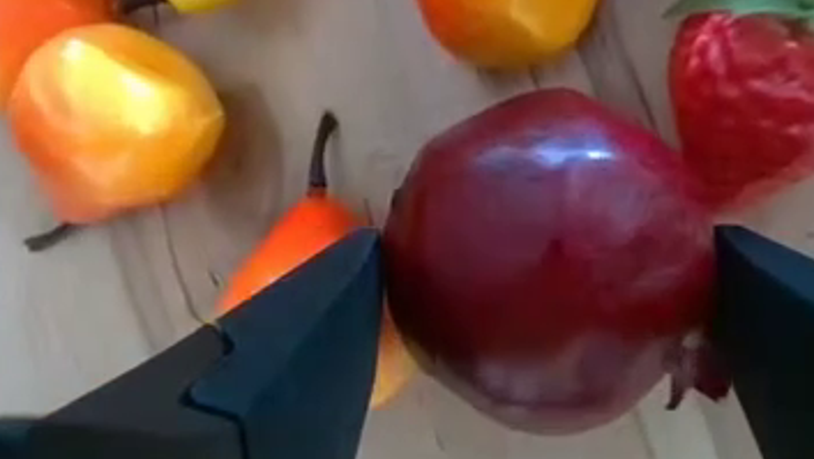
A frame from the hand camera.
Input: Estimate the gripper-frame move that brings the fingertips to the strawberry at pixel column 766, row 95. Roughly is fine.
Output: The move is 27 mm right, 24 mm up and 1 mm forward.
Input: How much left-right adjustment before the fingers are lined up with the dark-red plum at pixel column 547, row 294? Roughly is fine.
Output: Probably 4 mm left.
